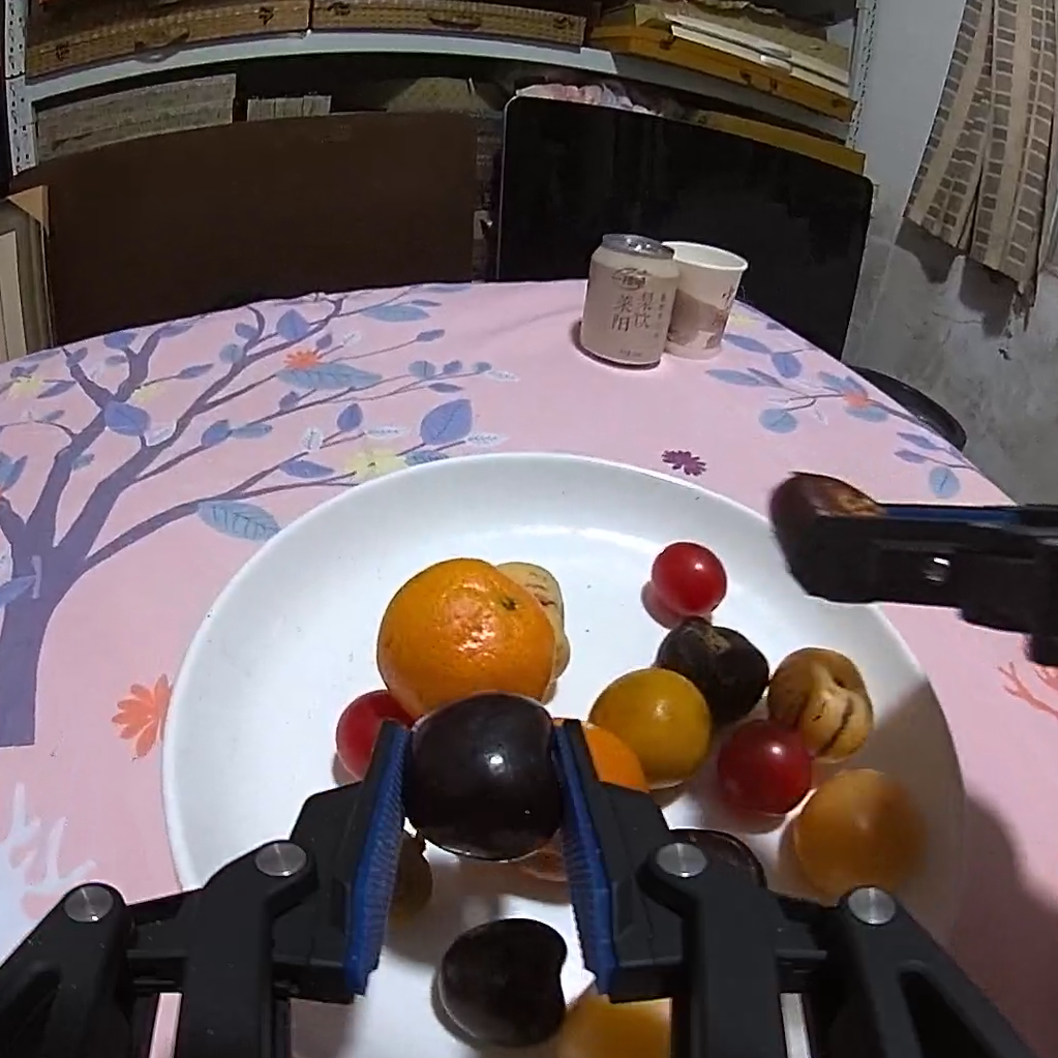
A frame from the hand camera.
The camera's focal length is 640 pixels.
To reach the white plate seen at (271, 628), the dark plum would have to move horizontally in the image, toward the left.
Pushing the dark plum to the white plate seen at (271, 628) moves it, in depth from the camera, farther
